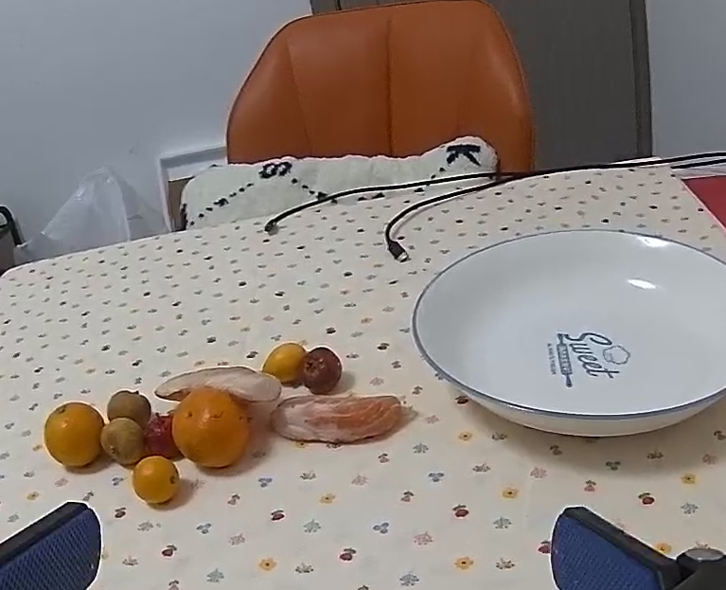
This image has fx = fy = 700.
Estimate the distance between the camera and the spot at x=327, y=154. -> 109.5 cm.
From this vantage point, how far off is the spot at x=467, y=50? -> 97.0 cm.
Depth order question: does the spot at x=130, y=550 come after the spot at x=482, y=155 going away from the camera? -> No.
